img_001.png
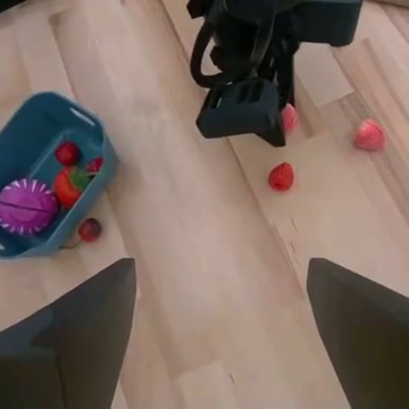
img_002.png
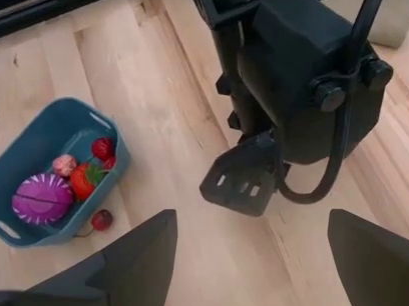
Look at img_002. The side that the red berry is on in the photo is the left.
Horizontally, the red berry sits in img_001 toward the left.
